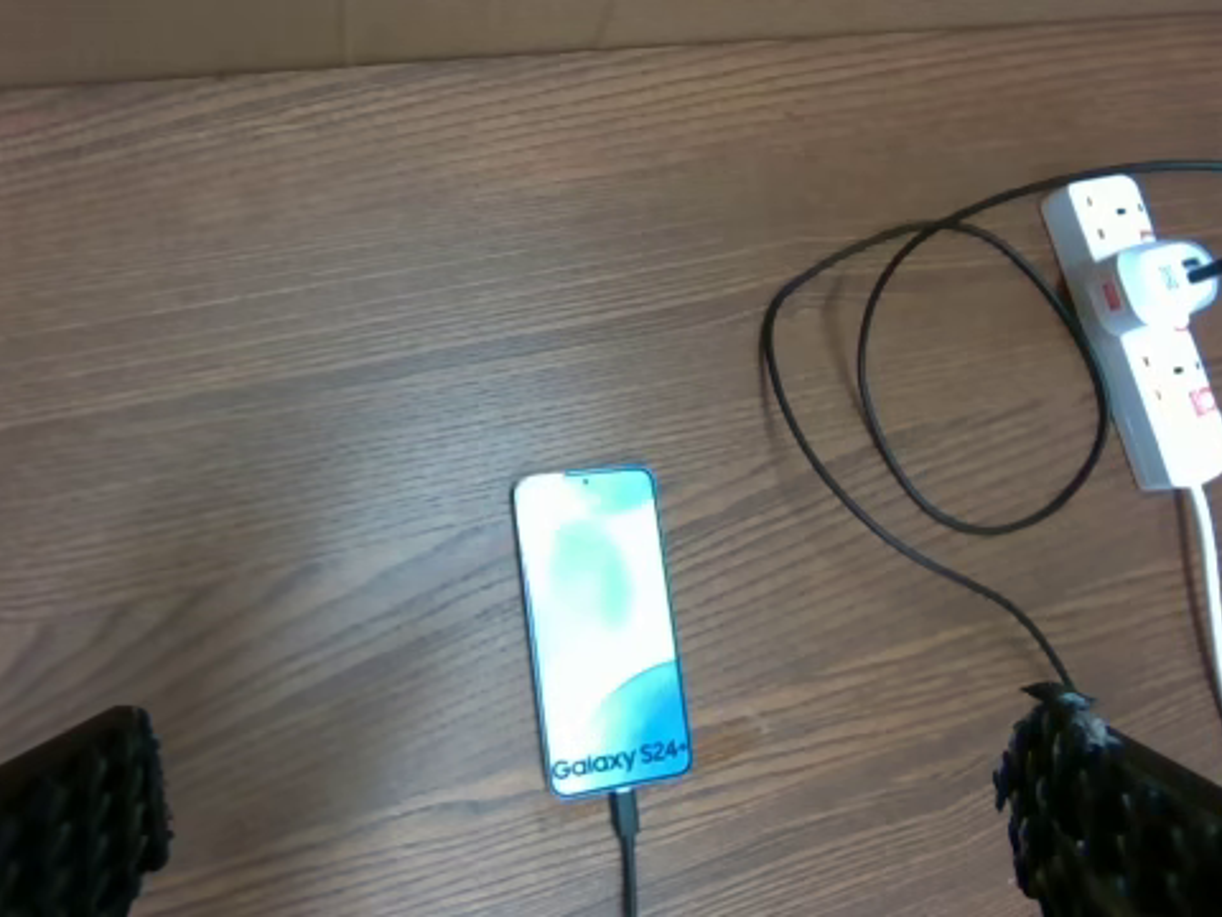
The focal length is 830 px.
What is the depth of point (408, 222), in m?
0.437
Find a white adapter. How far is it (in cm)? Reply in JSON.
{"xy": [1134, 294], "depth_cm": 48.6}
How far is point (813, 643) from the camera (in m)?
0.456
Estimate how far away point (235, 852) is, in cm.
36.7
